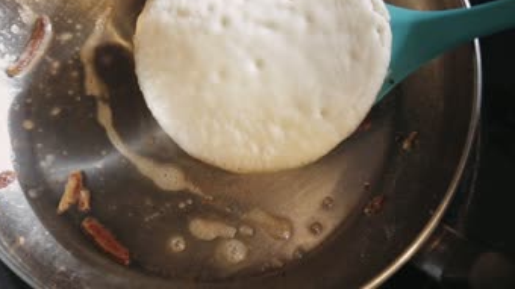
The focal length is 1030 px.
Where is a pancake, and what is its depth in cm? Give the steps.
Pixel: (262, 53)
Edge pixels: (141, 87), (387, 23)
Apparent span = √((387 - 141)² + (87 - 23)²) = 254 px
Physical span ≈ 12.0 cm
Distance = focal length × physical span / apparent span = 1030 × 12.0 / 254 = 48.7 cm
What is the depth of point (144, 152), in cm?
52.5
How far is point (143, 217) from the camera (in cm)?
51.4
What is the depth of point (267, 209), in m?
0.520
